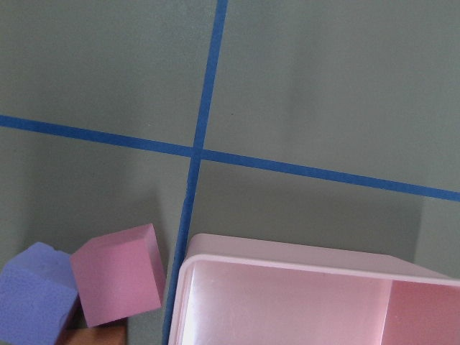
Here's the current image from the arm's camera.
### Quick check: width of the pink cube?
73 mm

